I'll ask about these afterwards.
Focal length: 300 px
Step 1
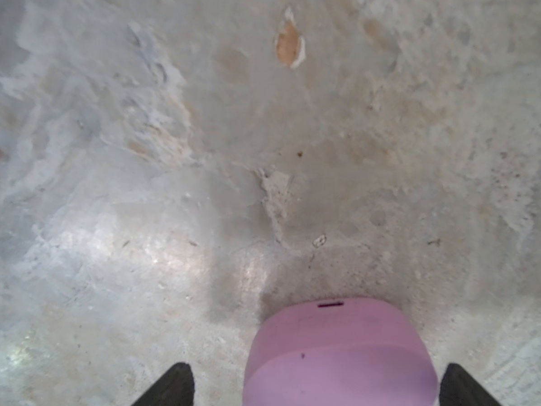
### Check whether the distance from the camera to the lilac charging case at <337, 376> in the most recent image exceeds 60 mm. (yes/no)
yes

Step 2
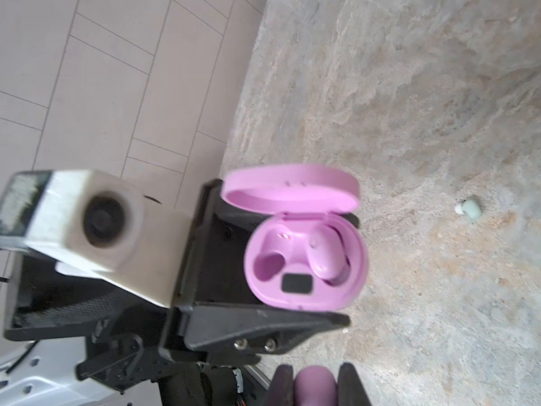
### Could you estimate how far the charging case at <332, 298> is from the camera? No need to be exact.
About 122 mm.

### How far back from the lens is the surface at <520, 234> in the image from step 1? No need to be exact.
It's 91 mm away.

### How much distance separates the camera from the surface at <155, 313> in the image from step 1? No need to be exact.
113 mm, roughly.

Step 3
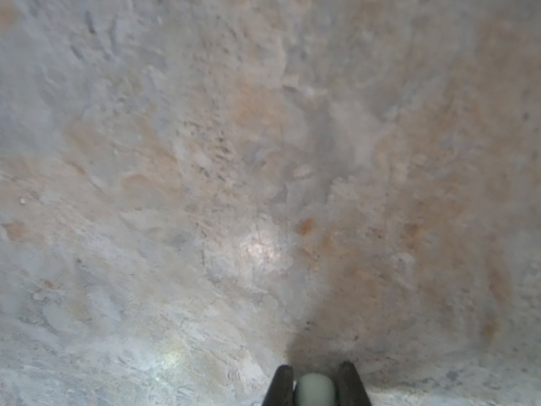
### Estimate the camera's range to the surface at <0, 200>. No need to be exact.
It's roughly 104 mm from the lens.

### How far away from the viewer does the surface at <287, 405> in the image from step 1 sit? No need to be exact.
I'd say 89 mm.

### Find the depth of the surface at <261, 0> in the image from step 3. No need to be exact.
63 mm or so.

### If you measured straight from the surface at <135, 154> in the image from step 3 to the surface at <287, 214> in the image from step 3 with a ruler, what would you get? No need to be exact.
~42 mm

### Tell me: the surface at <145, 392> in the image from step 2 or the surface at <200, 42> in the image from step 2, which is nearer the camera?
The surface at <145, 392> in the image from step 2 is closer to the camera.

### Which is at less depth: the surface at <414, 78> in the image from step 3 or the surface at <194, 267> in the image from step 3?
The surface at <414, 78> in the image from step 3 sits closer.

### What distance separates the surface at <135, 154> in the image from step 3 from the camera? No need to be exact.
Somewhere near 85 mm.

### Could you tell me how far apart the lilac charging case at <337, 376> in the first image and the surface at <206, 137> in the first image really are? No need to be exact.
About 74 mm.

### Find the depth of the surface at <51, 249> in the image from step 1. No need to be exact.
It's roughly 107 mm from the lens.

